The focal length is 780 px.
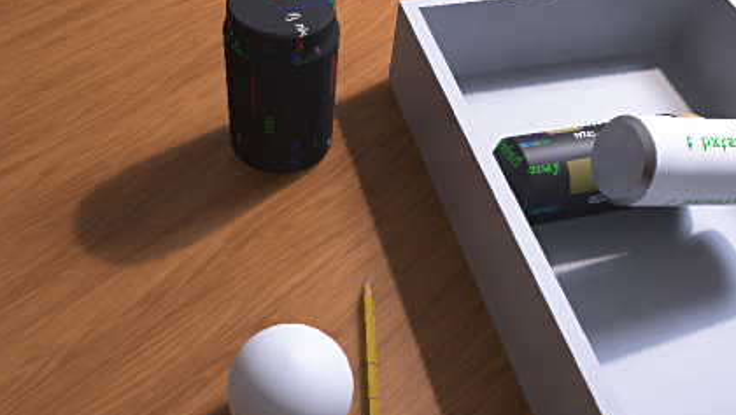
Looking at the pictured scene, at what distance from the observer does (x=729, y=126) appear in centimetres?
46.8

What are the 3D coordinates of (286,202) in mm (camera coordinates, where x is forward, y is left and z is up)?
(533, 57, 4)

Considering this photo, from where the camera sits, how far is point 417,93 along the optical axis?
0.56 metres

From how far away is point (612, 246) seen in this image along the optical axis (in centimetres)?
53.1

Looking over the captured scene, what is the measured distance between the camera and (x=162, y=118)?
574 mm

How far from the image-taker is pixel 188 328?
1.524ft

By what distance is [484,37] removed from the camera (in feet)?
1.98

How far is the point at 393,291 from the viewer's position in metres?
0.49

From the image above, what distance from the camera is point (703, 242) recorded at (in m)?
0.54

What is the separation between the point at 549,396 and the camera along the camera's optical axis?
425mm
